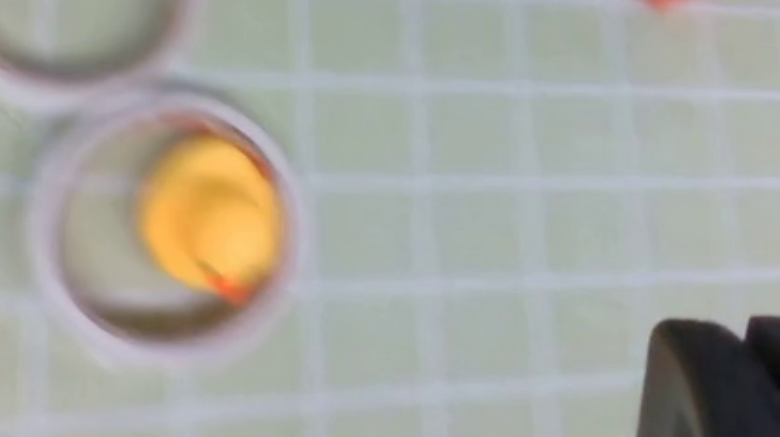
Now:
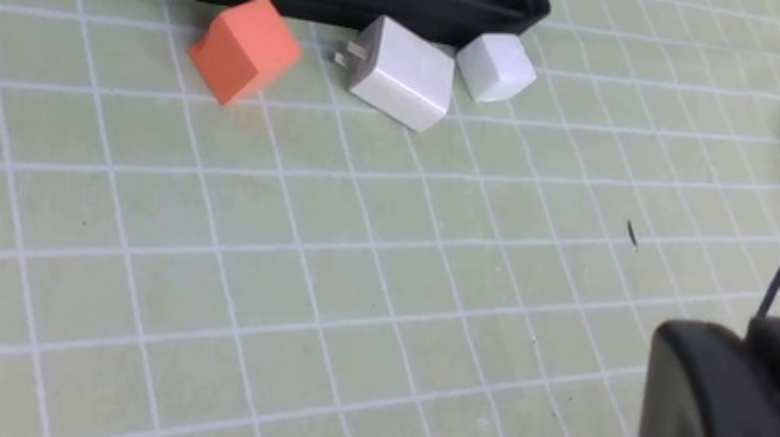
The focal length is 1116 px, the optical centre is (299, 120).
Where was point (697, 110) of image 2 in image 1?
out of view
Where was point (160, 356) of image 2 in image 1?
[557, 302]
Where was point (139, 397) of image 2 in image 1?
[532, 345]
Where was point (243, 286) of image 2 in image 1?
[654, 228]
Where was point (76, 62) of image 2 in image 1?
out of view
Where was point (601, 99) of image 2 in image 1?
out of view
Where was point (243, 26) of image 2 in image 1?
out of view
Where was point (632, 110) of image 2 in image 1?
out of view
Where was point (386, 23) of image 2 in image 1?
out of view
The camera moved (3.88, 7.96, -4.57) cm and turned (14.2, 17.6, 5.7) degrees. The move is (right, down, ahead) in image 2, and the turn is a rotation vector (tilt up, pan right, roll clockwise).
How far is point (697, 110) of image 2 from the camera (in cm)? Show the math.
Same point in image 1: out of view, so can't triangulate
Depth ≈ 83.9 cm
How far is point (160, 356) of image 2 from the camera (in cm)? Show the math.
Same point in image 1: (557, 302)
Lens distortion: small
With the camera's turn undone = (557, 302) rotated by (-14.2, -17.6, -5.7) degrees = (246, 586)
Shift in y = 586 - 356 = 230 px
Pixels from centre = 586 - 120 = 466 px
Depth = (focal length * move down - pixels from centre * move ahead) / shift = (1116 * 7.96 - 466 * (-4.57)) / 230 = (8883.36 - (-2129.62)) / 230 = 11012.98 / 230 = 47.9 cm
